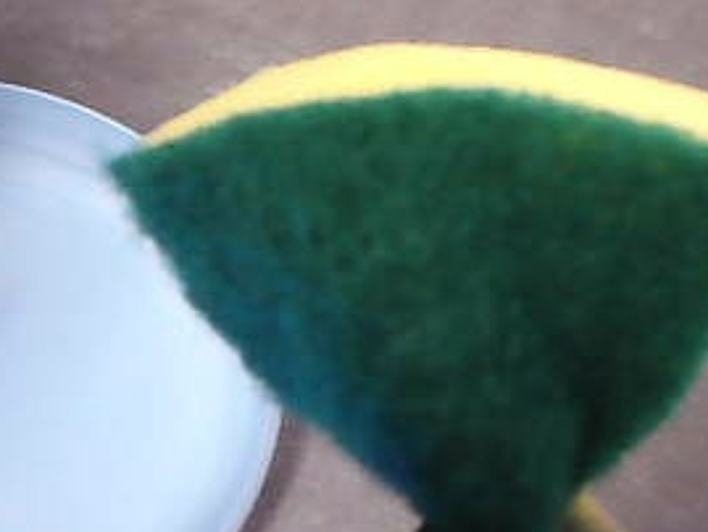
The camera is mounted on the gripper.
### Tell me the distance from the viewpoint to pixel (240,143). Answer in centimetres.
approximately 10.1cm

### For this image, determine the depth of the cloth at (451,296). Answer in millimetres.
approximately 100mm

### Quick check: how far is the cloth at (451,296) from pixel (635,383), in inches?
approximately 0.8in

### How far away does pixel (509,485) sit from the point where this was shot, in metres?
approximately 0.105m

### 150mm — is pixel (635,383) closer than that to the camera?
yep

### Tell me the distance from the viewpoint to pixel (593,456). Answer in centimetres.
approximately 10.9cm

